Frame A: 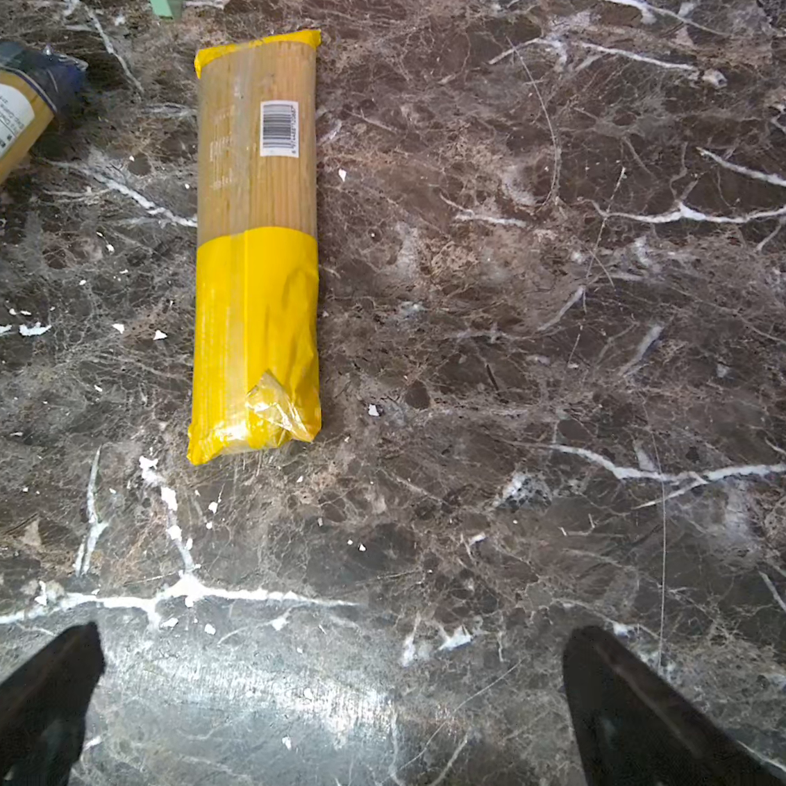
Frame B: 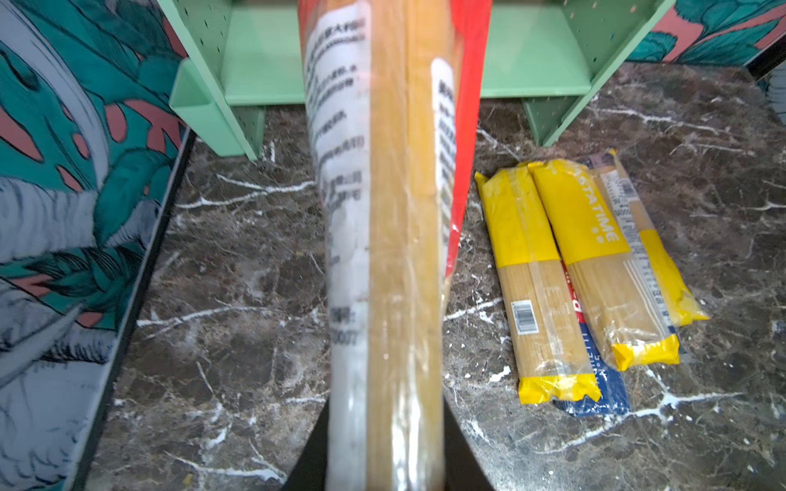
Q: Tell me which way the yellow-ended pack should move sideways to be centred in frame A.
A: Right.
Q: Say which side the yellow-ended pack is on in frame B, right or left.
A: Right.
